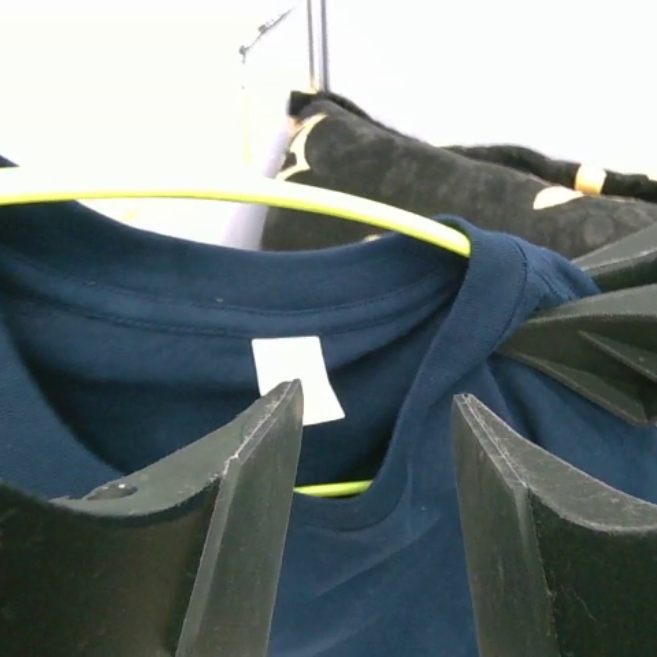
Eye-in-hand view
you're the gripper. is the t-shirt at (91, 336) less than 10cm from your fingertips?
yep
